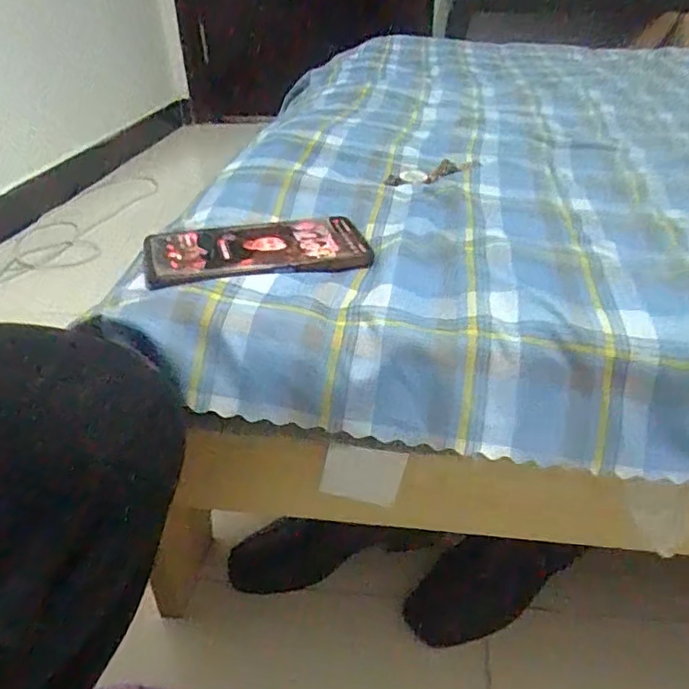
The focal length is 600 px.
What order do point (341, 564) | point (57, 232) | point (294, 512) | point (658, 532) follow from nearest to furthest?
point (658, 532) → point (294, 512) → point (341, 564) → point (57, 232)

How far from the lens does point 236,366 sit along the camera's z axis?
374 mm

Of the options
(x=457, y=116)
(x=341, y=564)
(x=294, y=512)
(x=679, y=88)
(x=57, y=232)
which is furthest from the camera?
(x=57, y=232)

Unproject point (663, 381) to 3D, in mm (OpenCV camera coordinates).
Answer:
(194, 23, 364)

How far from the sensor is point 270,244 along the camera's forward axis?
461 mm

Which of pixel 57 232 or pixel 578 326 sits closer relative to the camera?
pixel 578 326

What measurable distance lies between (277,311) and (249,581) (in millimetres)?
425

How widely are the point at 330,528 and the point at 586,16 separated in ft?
6.590

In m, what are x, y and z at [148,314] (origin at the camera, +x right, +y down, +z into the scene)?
(-0.125, -0.019, 0.382)

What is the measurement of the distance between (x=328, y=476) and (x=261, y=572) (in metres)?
0.278

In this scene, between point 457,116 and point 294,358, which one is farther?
point 457,116

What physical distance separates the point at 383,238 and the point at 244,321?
14.8 cm

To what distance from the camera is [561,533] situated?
495 mm

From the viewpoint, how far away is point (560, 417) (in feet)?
1.197

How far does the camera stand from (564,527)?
48.7cm

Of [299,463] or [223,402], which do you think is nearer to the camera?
[223,402]

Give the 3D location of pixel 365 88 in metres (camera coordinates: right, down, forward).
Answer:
(0.032, -0.385, 0.901)

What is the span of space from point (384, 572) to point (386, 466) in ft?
0.906

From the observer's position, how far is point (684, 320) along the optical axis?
0.378 metres

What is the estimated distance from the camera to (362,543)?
705mm

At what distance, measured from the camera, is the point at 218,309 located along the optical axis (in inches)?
15.08

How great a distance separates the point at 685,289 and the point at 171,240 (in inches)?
14.61

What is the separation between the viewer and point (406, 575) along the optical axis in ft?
2.237
